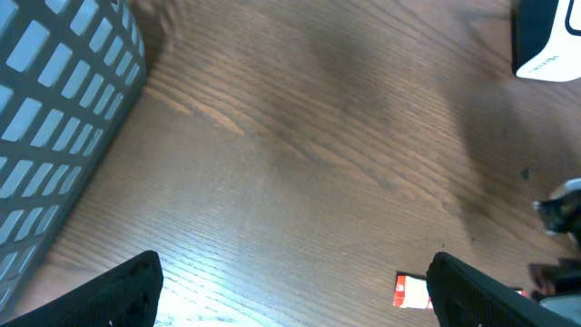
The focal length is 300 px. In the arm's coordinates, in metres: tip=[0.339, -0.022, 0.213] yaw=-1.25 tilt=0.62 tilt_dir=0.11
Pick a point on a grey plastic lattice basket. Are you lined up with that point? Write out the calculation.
Grey plastic lattice basket: pixel (73, 62)
Spot straight below the gripper: (260, 227)
Offset right in the picture ~ -0.132 m
Offset up in the picture ~ 0.114 m
Picture right, in the arm's axes = (cos(yaw), sin(yaw)) = (cos(-1.25), sin(-1.25)) = (0.315, -0.949)
Picture up, in the arm's axes = (-sin(yaw), cos(yaw)) = (0.949, 0.315)
Move = offset right * picture right + offset up * picture up = -0.132 * (0.315, -0.949) + 0.114 * (0.949, 0.315) = (0.067, 0.161) m
New position = tip + move = (0.339, -0.022) + (0.067, 0.161) = (0.406, 0.139) m
Length of the move = sqrt(0.067**2 + 0.161**2) = 0.174 m
Lined up (within 0.02 m)? 0.174 >= 0.02, so no
